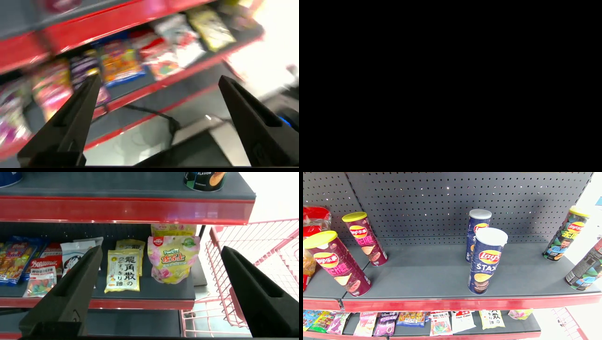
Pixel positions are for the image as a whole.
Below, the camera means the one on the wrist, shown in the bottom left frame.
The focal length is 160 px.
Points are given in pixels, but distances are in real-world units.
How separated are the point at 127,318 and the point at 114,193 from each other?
0.834 meters

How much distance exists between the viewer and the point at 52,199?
23.9cm

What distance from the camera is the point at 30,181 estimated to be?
0.256 metres

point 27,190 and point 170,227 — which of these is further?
point 170,227

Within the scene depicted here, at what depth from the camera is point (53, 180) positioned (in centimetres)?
26.1

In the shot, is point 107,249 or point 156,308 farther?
point 107,249

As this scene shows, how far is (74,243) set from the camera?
64.7 cm

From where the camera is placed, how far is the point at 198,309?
3.307ft

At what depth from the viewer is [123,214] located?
24.9cm

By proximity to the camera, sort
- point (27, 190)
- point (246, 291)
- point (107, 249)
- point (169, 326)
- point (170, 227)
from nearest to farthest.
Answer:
point (246, 291)
point (27, 190)
point (170, 227)
point (107, 249)
point (169, 326)

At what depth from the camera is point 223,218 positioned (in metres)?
0.257

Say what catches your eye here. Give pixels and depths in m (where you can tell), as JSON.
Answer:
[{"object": "yellow packet", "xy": [122, 271], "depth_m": 0.614}, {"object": "green-and-pink pouch", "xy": [174, 258], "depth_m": 0.531}, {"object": "cart", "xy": [263, 265]}, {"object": "can", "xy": [206, 178], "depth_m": 0.231}]

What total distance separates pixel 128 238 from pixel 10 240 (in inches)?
21.30

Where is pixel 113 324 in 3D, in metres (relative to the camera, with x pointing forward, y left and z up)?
(0.901, 0.216, -0.403)

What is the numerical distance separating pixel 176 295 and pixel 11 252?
723mm

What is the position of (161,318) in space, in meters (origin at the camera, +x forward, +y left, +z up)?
(0.927, -0.066, -0.376)

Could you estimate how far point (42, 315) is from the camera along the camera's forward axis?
0.208 feet

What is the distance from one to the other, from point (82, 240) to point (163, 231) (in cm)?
38.6
